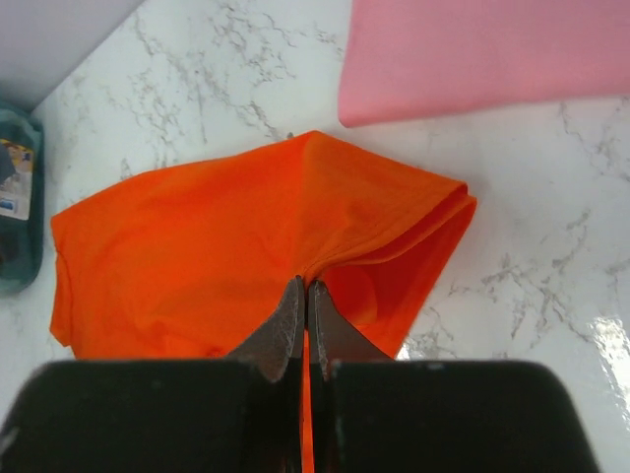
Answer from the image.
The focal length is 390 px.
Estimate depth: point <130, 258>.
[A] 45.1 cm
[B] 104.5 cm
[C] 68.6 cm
A
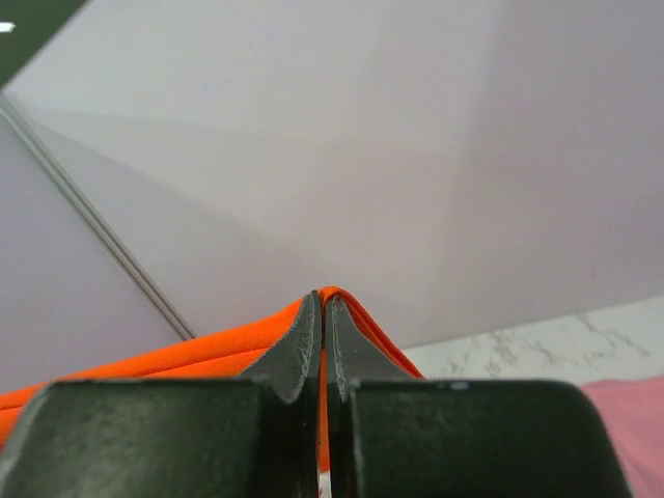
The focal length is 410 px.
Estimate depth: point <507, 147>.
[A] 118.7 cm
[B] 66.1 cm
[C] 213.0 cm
B
